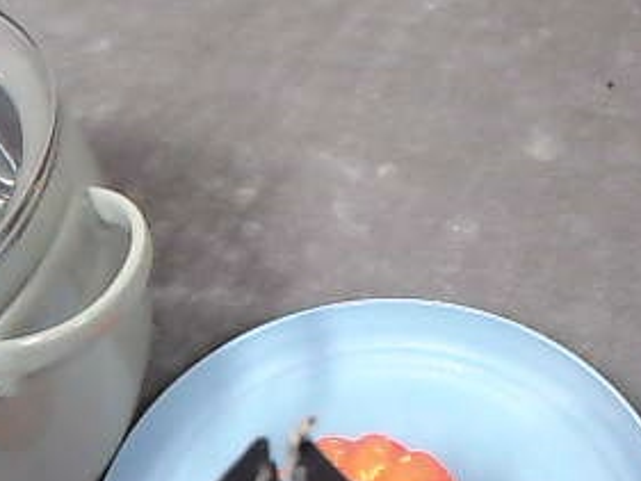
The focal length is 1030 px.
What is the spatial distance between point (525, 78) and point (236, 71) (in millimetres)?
160

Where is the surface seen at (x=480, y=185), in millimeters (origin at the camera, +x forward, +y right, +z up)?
(486, 75, 26)

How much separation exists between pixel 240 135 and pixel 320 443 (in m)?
0.241

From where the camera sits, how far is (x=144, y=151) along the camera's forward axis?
0.542m

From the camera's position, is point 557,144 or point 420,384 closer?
point 420,384

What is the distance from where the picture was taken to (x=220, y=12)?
624 mm

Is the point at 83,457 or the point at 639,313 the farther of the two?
the point at 639,313

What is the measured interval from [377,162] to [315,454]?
0.394 meters

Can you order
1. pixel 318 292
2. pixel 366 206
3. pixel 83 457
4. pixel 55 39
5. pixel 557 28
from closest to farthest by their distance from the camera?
1. pixel 83 457
2. pixel 318 292
3. pixel 366 206
4. pixel 557 28
5. pixel 55 39

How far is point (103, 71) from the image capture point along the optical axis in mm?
599

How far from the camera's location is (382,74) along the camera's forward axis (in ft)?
1.829

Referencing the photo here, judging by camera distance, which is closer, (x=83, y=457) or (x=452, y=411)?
(x=83, y=457)

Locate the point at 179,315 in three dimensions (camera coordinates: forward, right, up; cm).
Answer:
(45.6, -6.3, -3.4)

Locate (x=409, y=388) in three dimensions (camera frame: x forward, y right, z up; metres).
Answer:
(0.405, 0.035, -0.059)

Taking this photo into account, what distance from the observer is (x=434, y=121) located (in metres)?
0.524

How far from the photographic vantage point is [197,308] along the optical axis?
17.99 inches

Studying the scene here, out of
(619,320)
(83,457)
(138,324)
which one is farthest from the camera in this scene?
(619,320)

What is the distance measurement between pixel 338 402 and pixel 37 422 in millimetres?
127

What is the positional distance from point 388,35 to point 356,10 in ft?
0.113

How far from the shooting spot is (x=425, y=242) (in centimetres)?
46.6

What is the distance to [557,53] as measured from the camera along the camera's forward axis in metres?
0.546

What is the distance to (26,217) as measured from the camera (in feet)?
1.027

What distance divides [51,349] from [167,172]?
24.2 cm
